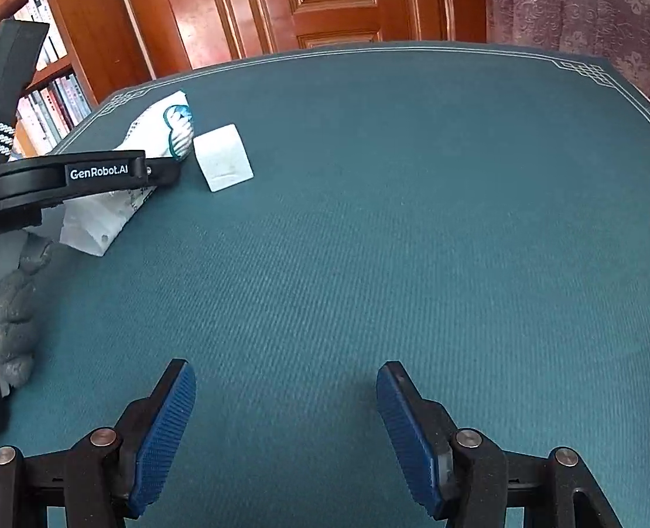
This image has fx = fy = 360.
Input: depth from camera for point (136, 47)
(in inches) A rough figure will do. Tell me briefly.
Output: Measured from the camera, point (136, 47) is 29 in away.
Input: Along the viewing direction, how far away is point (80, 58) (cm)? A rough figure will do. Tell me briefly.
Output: Along the camera's viewing axis, point (80, 58) is 55 cm out.
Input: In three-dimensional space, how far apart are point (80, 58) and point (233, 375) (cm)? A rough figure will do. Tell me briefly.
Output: The vector from point (80, 58) to point (233, 375) has a length of 81 cm.
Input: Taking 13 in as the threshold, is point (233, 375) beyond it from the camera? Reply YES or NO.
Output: NO
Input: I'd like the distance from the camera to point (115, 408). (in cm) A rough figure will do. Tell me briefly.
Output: Point (115, 408) has a depth from the camera of 13 cm.
